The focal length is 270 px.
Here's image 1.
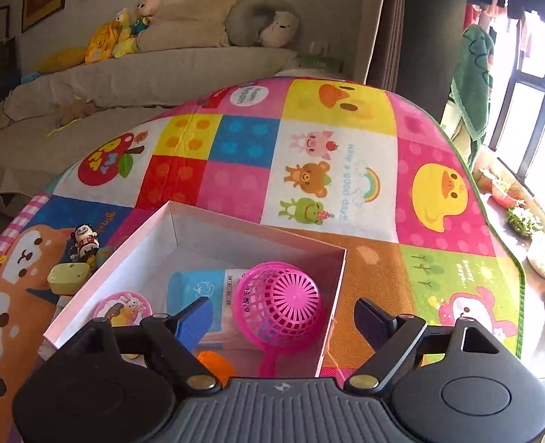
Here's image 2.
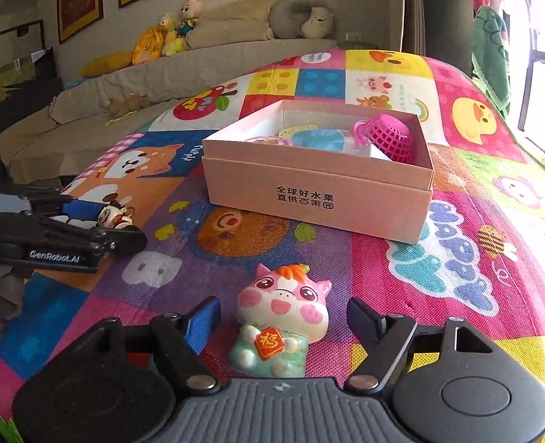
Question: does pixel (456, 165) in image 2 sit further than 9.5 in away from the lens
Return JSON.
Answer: {"value": true}

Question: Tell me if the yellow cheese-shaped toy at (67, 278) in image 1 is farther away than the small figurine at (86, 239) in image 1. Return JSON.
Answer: {"value": false}

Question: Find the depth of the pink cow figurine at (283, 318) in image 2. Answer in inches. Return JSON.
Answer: {"value_in": 4.4}

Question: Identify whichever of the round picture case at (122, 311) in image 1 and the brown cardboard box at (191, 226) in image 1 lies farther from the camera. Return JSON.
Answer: {"value": "brown cardboard box"}

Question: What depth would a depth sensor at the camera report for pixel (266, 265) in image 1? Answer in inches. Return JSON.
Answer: {"value_in": 9.1}

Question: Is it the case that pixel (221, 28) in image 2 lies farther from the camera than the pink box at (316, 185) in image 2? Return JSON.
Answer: {"value": true}

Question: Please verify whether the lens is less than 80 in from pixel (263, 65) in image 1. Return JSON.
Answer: {"value": true}

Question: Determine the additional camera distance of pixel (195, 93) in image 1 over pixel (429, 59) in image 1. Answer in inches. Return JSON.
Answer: {"value_in": 13.7}

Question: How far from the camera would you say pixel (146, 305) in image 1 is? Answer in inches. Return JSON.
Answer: {"value_in": 8.1}

